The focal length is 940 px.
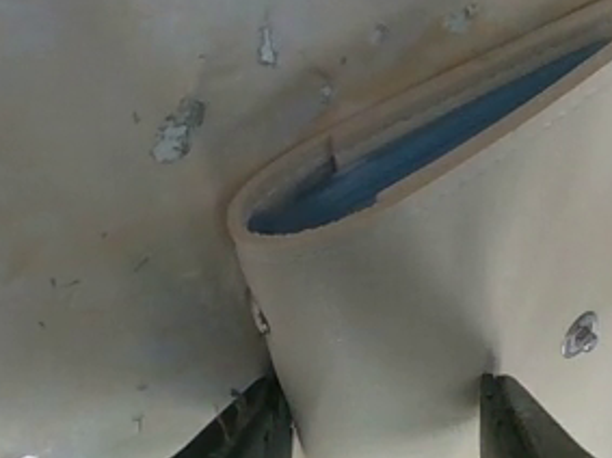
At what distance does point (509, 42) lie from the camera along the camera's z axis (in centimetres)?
13.9

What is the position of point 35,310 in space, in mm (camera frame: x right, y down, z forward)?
(-34, 10, 120)

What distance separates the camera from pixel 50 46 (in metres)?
0.104

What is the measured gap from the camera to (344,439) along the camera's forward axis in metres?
0.141

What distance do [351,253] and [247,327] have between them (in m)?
0.029

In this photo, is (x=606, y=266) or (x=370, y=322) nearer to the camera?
(x=370, y=322)

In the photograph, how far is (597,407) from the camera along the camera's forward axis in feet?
0.580

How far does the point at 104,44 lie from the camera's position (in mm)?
107

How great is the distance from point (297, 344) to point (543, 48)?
0.058m

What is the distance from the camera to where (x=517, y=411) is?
120 millimetres

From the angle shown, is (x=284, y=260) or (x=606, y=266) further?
(x=606, y=266)

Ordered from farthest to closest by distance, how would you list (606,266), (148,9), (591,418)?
(591,418), (606,266), (148,9)

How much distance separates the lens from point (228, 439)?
0.367 ft

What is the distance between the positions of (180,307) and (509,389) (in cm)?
4.8

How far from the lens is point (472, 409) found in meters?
0.148

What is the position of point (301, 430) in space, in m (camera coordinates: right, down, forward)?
(0.000, 0.031, 0.143)

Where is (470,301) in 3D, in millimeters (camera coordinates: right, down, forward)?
(24, 11, 134)

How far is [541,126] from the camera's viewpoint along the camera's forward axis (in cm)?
12.5

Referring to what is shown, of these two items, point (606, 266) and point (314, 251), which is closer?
point (314, 251)

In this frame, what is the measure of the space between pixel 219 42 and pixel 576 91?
0.160 ft

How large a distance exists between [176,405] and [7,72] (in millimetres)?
59

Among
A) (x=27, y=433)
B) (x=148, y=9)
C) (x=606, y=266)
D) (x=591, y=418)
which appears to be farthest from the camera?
(x=591, y=418)
